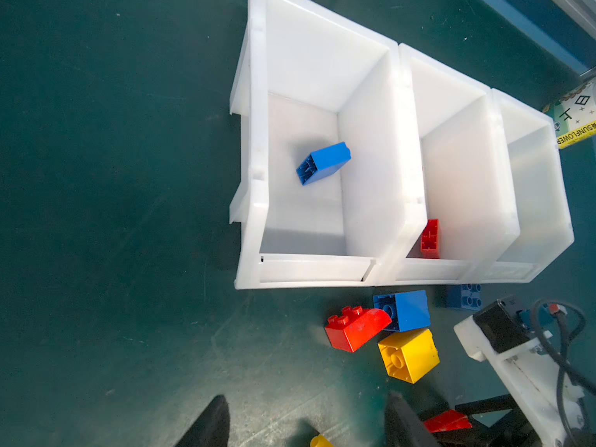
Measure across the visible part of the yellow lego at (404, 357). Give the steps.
Real span ≈ 4.8 cm
Edges: (384, 364), (435, 348)
Apparent span = √((435 - 384)² + (364 - 348)²) = 53 px
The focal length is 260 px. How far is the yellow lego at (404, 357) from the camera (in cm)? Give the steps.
Distance from the camera = focal length × real span / apparent span = 260 × 4.8 / 53 = 23.5 cm
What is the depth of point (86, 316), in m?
0.16
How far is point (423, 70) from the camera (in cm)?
22.5
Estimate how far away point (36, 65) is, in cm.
17.2
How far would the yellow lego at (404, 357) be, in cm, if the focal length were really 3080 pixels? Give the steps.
Distance from the camera = focal length × real span / apparent span = 3080 × 4.8 / 53 = 278.9 cm
